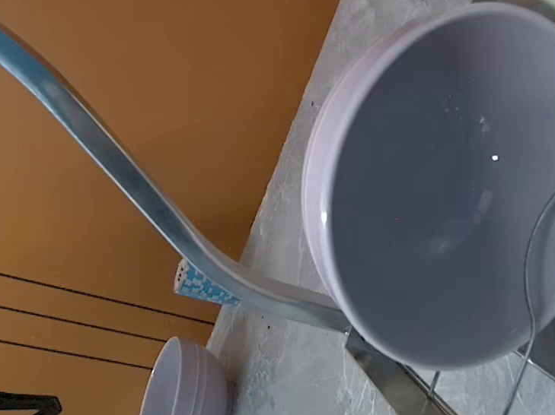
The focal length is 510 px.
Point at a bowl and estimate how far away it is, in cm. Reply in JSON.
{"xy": [462, 118], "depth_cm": 20.3}
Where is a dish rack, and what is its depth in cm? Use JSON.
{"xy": [315, 314], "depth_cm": 22.9}
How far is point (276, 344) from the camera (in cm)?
46.0
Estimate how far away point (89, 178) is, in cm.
58.2
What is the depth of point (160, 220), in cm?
19.5
